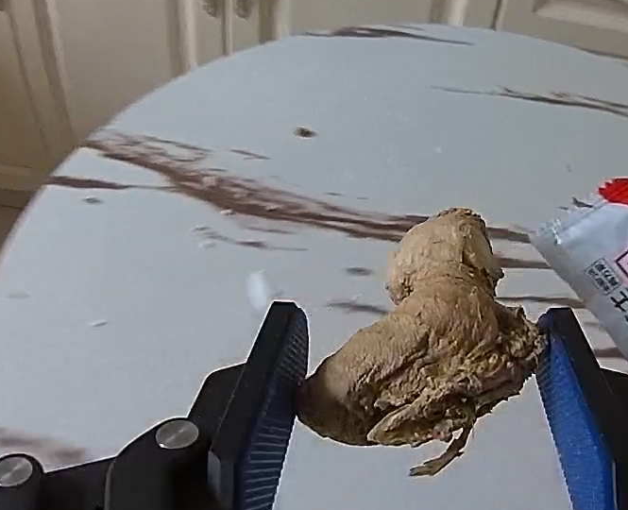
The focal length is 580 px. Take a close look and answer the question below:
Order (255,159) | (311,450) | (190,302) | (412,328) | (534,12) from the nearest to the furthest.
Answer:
(412,328)
(311,450)
(190,302)
(255,159)
(534,12)

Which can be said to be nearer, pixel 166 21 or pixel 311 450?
pixel 311 450

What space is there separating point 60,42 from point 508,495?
0.869m

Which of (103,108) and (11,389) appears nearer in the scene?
(11,389)

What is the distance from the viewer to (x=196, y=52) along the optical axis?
32.21 inches

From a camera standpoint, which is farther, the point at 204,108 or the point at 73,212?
the point at 204,108

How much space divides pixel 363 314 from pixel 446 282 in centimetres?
17.4

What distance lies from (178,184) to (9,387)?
0.154 meters

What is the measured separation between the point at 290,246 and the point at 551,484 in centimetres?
17.4

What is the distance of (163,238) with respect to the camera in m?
0.315

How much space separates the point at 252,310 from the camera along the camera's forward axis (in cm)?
28.6

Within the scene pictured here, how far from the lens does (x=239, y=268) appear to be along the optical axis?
30.4 cm

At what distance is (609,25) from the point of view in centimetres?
71.0

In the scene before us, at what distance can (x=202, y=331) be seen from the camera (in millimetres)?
277

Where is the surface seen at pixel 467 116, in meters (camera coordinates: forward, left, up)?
(0.403, -0.107, 0.096)

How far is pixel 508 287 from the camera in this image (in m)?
0.301

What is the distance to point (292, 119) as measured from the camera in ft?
1.288

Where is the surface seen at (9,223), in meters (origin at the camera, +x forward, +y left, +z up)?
(1.165, 0.652, 0.046)

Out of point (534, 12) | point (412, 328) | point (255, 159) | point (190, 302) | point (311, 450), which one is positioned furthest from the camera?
point (534, 12)

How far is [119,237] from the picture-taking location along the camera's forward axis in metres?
0.314

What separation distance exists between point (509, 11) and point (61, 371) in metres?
0.699

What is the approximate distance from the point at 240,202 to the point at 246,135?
0.204ft

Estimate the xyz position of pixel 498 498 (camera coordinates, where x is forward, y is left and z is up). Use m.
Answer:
(0.222, -0.070, -0.101)
